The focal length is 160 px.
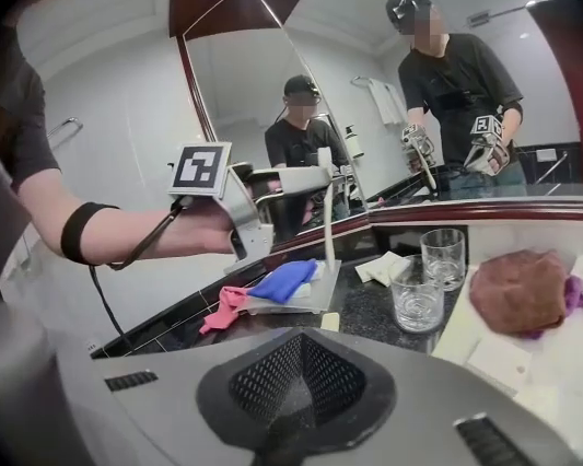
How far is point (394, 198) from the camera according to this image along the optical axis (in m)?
0.974

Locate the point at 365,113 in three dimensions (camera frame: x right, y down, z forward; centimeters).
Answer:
(45.6, -77.2, 87.2)

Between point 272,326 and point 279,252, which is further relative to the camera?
point 279,252

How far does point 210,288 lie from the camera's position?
50.5 cm

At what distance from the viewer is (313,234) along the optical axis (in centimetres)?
48.2

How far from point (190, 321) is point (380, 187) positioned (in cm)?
112.8

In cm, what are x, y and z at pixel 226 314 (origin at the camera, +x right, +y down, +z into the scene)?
(-18.3, 22.4, 41.7)

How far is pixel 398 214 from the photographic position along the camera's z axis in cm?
33.4

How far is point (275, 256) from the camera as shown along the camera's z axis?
1.811 ft

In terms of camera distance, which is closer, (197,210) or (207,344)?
(197,210)

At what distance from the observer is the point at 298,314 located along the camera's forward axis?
0.347 meters

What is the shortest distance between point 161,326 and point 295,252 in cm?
52.7

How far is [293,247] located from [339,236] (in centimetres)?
14.7

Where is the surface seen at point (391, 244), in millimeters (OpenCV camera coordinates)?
(261, 28, 389)

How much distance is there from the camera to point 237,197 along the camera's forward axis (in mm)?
167

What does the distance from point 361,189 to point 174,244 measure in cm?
41.5

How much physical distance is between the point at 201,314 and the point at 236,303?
0.597 feet

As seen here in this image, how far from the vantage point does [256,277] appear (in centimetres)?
57.7

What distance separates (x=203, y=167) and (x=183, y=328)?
556mm

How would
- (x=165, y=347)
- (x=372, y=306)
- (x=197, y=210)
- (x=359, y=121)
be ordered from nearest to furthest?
1. (x=197, y=210)
2. (x=372, y=306)
3. (x=165, y=347)
4. (x=359, y=121)

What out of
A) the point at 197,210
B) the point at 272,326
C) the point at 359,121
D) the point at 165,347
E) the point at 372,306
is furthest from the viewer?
the point at 359,121

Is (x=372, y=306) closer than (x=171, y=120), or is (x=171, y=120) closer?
(x=372, y=306)

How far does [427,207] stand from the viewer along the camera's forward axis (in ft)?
0.885
